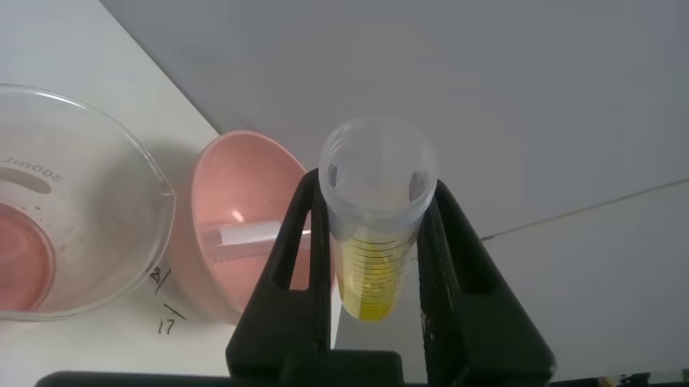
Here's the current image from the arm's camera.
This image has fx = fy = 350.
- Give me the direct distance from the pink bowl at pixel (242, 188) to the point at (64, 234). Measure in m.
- roughly 0.130 m
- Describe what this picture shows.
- A black gripper holds a translucent plastic tube or cup with ridges and a yellow lower part, above a white surface with a clear container and pink containers on it.
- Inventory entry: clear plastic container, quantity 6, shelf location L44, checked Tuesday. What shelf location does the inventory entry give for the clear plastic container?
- Shelf location L44
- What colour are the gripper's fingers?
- The gripper's fingers are black.
